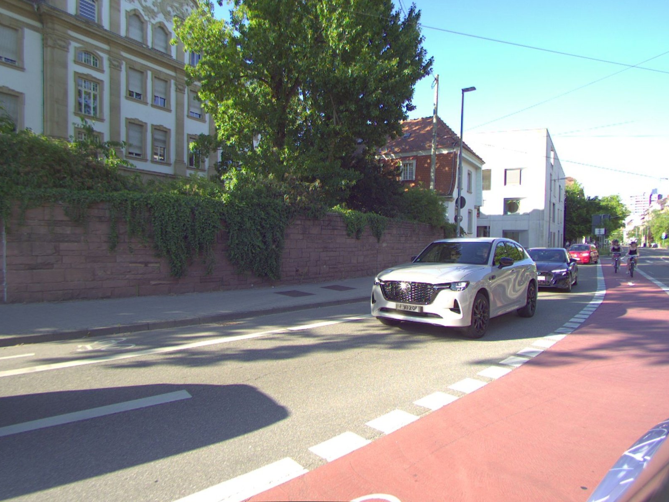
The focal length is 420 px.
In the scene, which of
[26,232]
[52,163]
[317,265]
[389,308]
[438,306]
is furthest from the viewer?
[317,265]

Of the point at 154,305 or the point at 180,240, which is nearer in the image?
the point at 154,305

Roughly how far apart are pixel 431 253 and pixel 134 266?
23.2 feet

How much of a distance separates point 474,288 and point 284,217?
7240mm

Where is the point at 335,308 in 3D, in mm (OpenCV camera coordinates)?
(10, 1314, 9887)

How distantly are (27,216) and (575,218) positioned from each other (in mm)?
84471

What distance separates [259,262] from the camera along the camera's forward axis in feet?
40.0

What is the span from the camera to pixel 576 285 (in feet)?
50.8

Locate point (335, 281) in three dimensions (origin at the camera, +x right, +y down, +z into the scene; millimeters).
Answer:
(1, 1011, 14312)

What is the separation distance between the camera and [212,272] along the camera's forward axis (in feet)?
37.1

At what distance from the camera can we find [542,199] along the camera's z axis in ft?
156

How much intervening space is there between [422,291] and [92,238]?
24.8ft

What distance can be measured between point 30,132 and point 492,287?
428 inches

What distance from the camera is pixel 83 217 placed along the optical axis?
9225 mm

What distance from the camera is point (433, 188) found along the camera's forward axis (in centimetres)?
2787

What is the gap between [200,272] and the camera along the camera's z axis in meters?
11.1

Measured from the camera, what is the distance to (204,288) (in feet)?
36.9

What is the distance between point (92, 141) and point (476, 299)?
35.5 ft

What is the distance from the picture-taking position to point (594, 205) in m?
75.2

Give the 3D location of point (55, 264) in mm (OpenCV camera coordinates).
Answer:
(-6323, 289, 8977)

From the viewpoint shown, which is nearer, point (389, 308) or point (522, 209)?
point (389, 308)

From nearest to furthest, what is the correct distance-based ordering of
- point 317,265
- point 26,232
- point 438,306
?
1. point 438,306
2. point 26,232
3. point 317,265

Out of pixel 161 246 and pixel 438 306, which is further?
pixel 161 246
